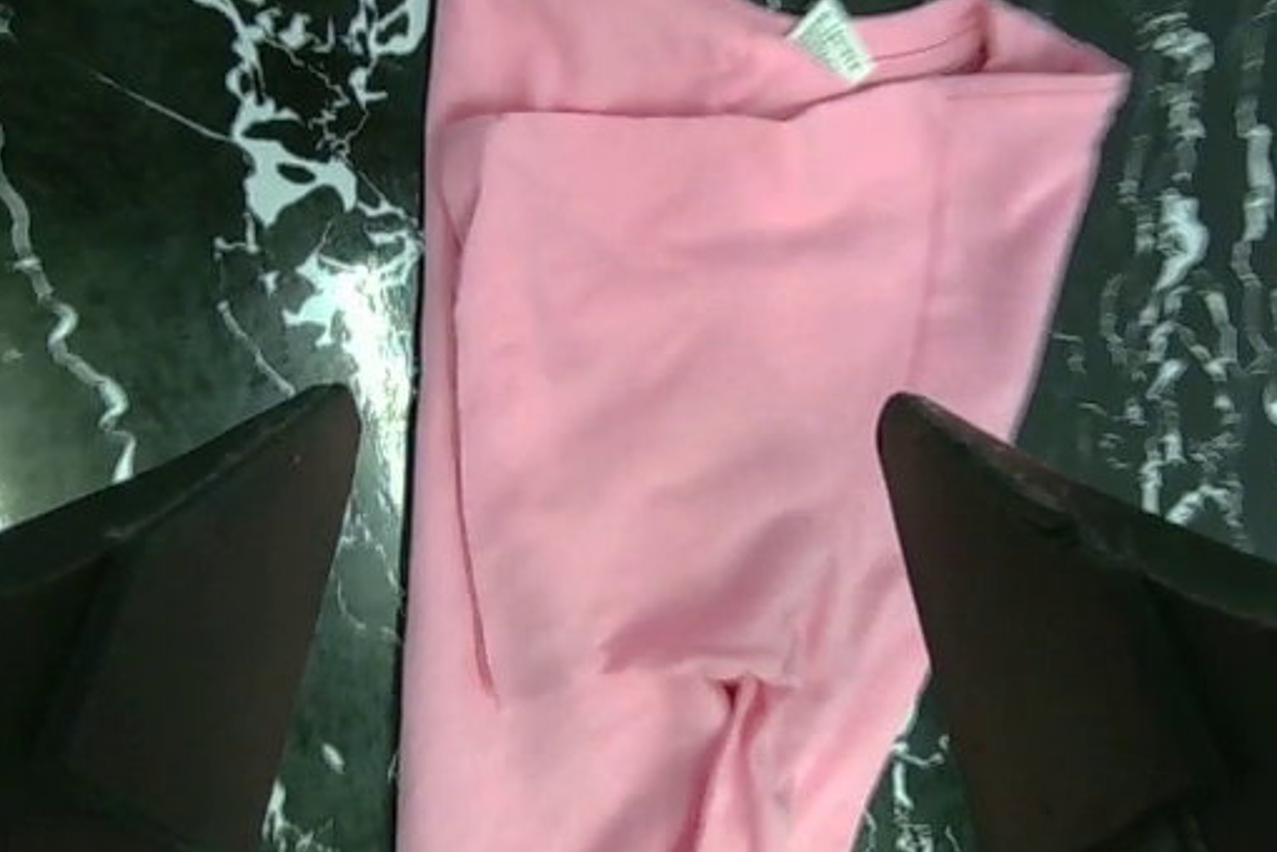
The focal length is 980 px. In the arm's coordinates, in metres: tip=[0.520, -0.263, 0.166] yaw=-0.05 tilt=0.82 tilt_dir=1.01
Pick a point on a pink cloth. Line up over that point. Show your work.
Pink cloth: pixel (702, 246)
Where the gripper would land: (391, 271)
Error right in the picture ≈ 0.091 m
Error up in the picture ≈ 0.004 m
Picture right, in the arm's axes = (cos(yaw), sin(yaw)) = (cos(-0.05), sin(-0.05)) = (0.999, -0.050)
Picture up, in the arm's axes = (-sin(yaw), cos(yaw)) = (0.050, 0.999)
Move = error right * picture right + error up * picture up = 0.091 * (0.999, -0.050) + 0.004 * (0.050, 0.999) = (0.091, -0.001) m
Target = tip + move = (0.520, -0.263) + (0.091, -0.001) = (0.611, -0.264) m
Length of the move = sqrt(0.091^2 + (-0.001)^2) = 0.091 m
Already lined up (within 0.02 m)? 0.091 >= 0.02, so no
